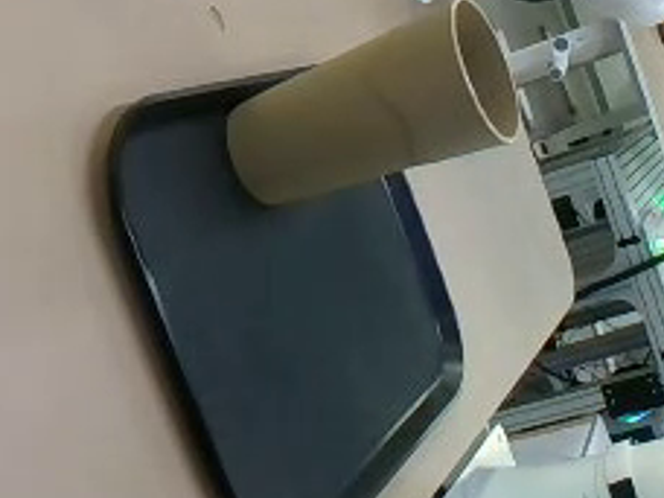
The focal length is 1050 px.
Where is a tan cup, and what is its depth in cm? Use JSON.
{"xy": [423, 94], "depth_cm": 54.9}
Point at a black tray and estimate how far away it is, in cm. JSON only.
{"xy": [307, 321], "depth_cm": 64.1}
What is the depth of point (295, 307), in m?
0.636
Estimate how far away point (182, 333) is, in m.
0.523
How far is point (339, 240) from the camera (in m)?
0.714
